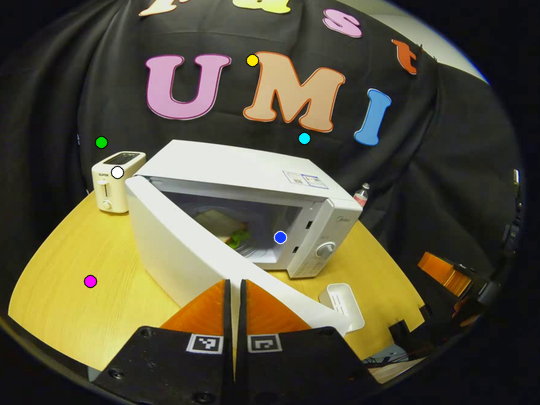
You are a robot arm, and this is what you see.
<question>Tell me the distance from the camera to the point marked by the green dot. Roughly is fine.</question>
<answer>510 millimeters.</answer>
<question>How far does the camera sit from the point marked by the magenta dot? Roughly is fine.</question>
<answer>230 millimeters.</answer>
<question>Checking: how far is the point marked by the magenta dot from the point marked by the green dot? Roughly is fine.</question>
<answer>611 millimeters.</answer>
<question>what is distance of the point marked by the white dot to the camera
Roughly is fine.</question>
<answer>392 millimeters.</answer>
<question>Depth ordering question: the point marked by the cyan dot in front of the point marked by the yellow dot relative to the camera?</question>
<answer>Nope.</answer>
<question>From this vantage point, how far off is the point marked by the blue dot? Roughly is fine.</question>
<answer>429 millimeters.</answer>
